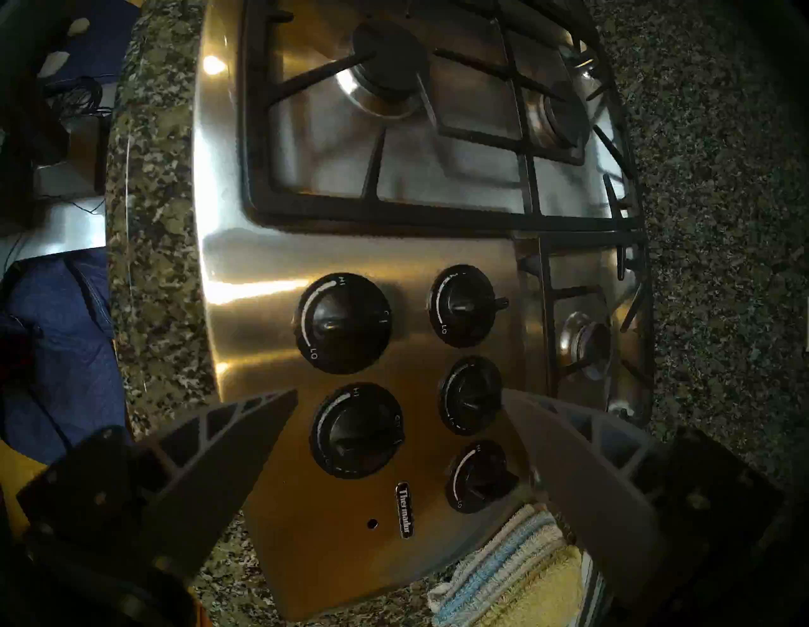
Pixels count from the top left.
Between the black knob at pixel (343, 321) and the striped towel at pixel (503, 569), which is nearer the lens? Reply in plain English. Answer: Weighing the striped towel at pixel (503, 569) against the black knob at pixel (343, 321) for camera distance, the nearer is the black knob.
The black knob at pixel (343, 321) less wide than 4 cm? Answer: No.
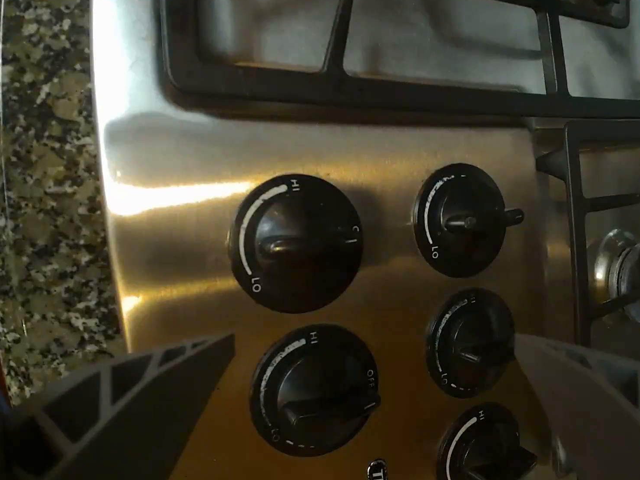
The knob at pixel (312, 392) less wide than 9 cm? Answer: Yes.
